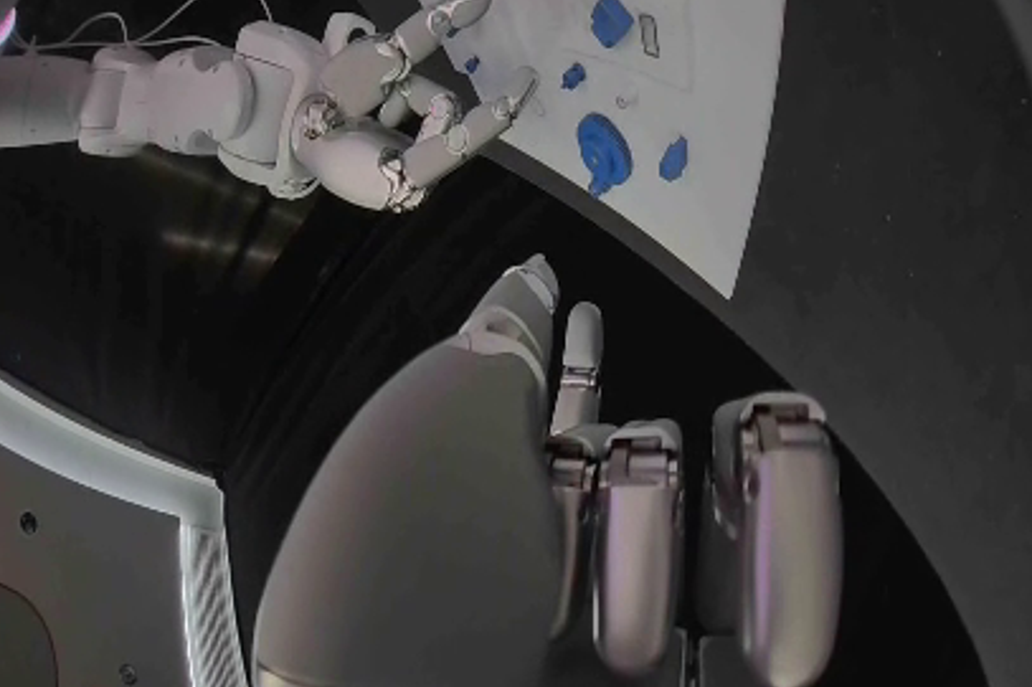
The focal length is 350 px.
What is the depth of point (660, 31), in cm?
14.2
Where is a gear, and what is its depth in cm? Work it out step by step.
Pixel: (597, 160)
Edge pixels: (595, 112), (613, 185)
Span in pixels = √((613 - 595)² + (185 - 112)²) = 75 px
True span ≈ 5.9 cm
Depth = focal length · true span / span in pixels = 350 · 5.9 / 75 = 27.5 cm
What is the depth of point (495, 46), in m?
0.270
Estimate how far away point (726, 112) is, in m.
0.152
